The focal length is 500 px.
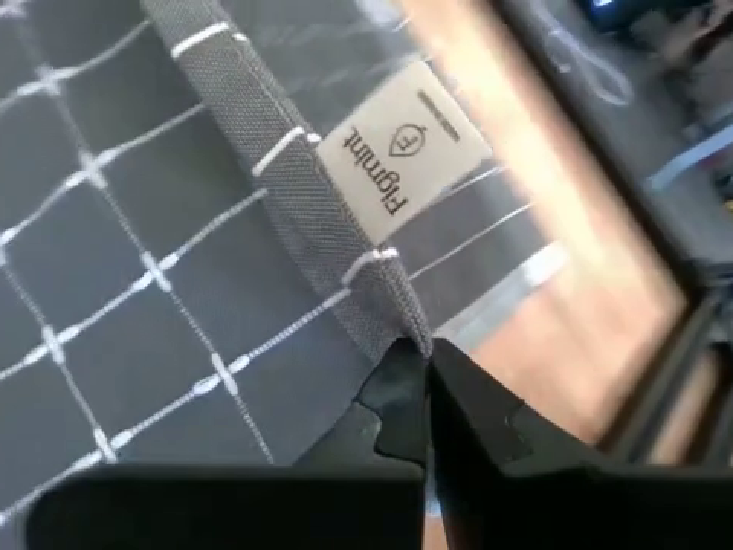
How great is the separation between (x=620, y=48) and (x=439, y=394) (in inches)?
119.50

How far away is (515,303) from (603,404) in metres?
0.08

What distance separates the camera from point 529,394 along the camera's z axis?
27.0 cm

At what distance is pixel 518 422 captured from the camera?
0.07 meters

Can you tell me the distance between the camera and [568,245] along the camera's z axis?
345 millimetres

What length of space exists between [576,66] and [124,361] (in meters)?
2.46

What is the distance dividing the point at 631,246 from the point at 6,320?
1.308 feet

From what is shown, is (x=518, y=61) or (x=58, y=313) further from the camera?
(x=518, y=61)

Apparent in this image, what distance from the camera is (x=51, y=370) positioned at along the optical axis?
0.17 m

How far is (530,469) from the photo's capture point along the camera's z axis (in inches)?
2.11

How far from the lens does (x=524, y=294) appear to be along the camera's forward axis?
302 millimetres

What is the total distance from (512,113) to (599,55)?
7.964 ft

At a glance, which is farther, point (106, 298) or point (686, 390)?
point (686, 390)

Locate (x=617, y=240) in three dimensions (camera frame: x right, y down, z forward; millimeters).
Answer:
(197, -27, 380)

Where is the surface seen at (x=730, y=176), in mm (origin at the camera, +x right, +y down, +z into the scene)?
(1865, -504, 2455)

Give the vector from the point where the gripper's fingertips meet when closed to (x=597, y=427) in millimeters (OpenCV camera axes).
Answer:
(122, 70, 176)

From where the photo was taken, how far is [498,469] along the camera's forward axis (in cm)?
6.0

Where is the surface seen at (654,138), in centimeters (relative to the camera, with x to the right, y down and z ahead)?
(136.5, -64.8, 229.1)

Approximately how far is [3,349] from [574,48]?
2589 millimetres

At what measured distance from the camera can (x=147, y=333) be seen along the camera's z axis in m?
0.18

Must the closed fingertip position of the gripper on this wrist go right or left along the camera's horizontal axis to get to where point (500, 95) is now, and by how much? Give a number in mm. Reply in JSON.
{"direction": "right", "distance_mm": 89}

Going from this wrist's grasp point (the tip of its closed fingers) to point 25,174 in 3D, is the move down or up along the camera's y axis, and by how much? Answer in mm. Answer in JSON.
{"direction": "up", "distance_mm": 56}

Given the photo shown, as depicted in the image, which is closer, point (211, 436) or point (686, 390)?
point (211, 436)

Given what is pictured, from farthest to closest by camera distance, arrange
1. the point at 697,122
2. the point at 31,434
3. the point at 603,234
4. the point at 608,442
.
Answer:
the point at 697,122, the point at 603,234, the point at 608,442, the point at 31,434

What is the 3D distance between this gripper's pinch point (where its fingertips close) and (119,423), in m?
0.12

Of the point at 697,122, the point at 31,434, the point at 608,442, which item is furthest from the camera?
the point at 697,122

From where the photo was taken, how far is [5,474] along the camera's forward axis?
0.15 m
